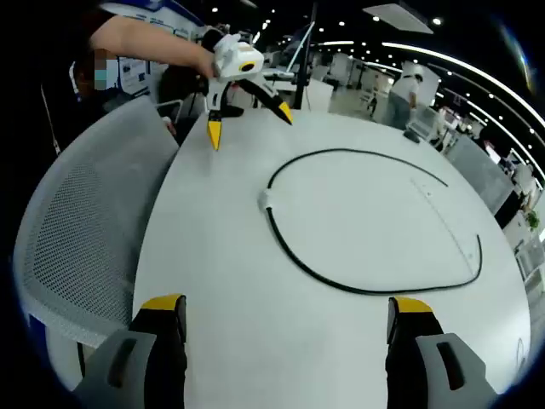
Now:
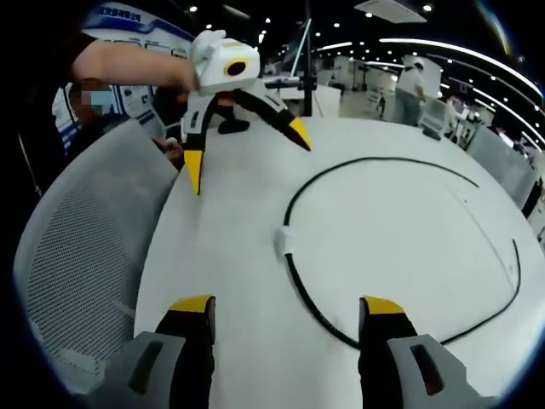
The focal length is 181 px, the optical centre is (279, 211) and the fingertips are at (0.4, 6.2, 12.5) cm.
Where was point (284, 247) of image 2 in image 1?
[265, 203]
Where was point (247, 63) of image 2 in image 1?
[255, 64]
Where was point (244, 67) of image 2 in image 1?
[253, 67]
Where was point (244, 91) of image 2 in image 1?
[248, 80]
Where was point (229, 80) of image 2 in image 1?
[240, 73]
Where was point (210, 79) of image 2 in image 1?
[229, 73]
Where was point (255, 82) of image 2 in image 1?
[257, 74]
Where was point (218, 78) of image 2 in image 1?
[234, 72]
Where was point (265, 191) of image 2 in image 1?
[253, 163]
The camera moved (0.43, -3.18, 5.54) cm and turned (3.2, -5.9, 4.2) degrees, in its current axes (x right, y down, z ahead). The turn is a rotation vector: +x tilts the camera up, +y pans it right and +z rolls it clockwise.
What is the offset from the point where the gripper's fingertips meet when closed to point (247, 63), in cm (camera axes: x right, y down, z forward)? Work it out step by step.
Match in image 1: (255, 64)
Lens distortion: too large to triangulate
Depth by eye ≈ 15.2 cm
Right of the camera ≈ -3.6 cm
Down from the camera ≈ -16.8 cm
Offset = (right, down, depth) − fingertips = (-3.6, -16.8, 15.2) − (0.4, 6.2, 12.5) = (-4.0, -23.0, 2.7) cm
Between the fingers? no
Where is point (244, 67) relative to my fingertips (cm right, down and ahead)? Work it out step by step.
Match in image 1: (253, 67)
Lens distortion: too large to triangulate
Depth by eye ≈ 15.7 cm
Right of the camera ≈ -3.9 cm
Down from the camera ≈ -16.5 cm
Offset = (right, down, depth) − fingertips = (-3.9, -16.5, 15.7) − (0.4, 6.2, 12.5) = (-4.3, -22.7, 3.2) cm
Between the fingers? no
